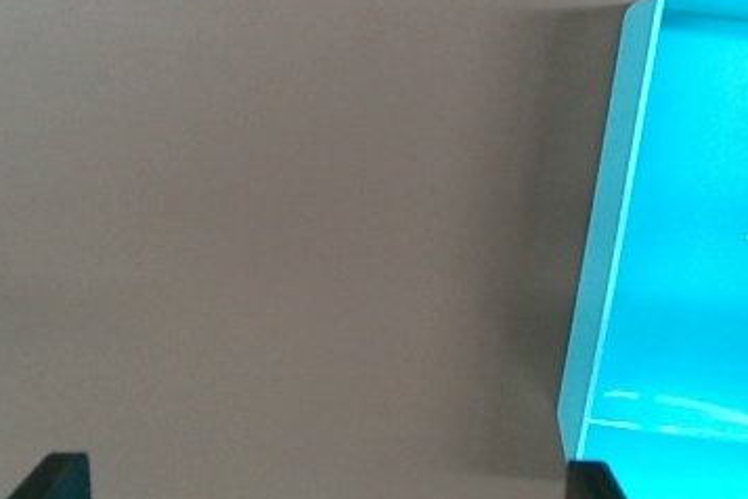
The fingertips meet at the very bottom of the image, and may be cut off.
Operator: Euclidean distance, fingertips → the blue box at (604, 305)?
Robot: 32.9cm
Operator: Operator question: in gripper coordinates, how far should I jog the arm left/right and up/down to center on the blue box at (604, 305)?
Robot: right 13.7cm / down 4.6cm
